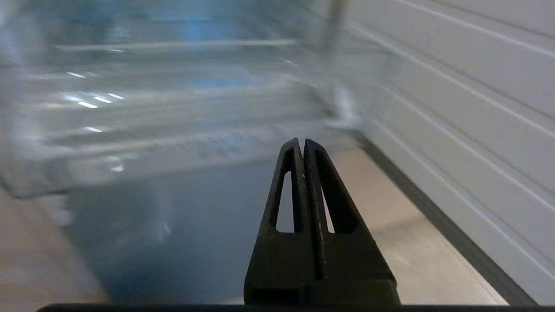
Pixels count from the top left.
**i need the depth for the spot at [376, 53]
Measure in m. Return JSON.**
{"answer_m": 0.392}

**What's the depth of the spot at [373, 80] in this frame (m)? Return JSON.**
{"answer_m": 0.412}

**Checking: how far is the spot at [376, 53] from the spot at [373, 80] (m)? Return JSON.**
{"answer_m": 0.039}

